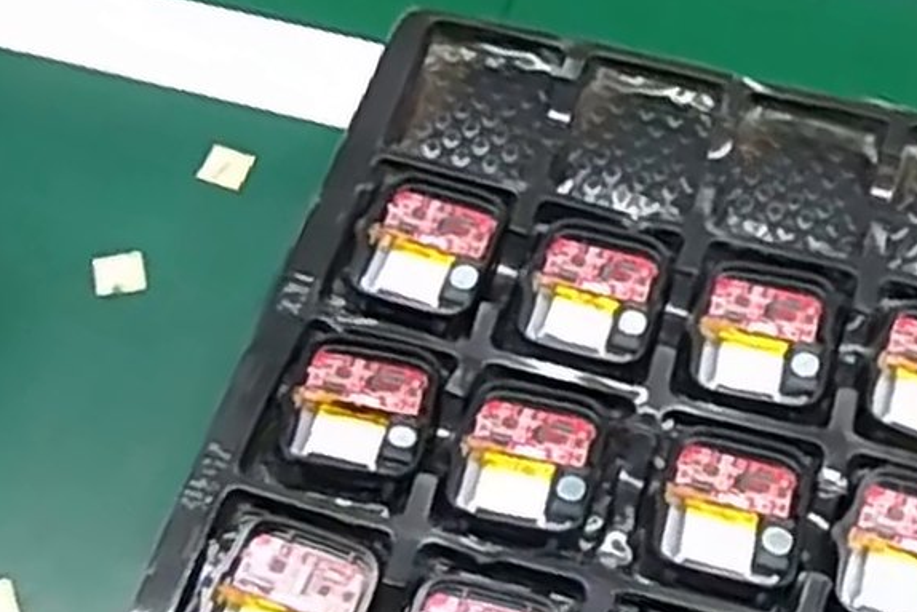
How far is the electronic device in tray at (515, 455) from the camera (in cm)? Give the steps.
Edges: (460, 447), (591, 476)
Actual size ≈ 3.5 cm
Size in pixels = √((591 - 460)² + (476 - 447)²) = 134 px
Focal length ≈ 1190 px
Depth = focal length × actual size / size in pixels = 1190 × 3.5 / 134 = 31.1 cm
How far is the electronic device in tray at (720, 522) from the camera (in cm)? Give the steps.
Edges: (728, 441), (728, 581)
Actual size ≈ 3.6 cm
Size in pixels = 581 - 441 = 140 px
Depth = focal length × actual size / size in pixels = 1190 × 3.6 / 140 = 30.6 cm
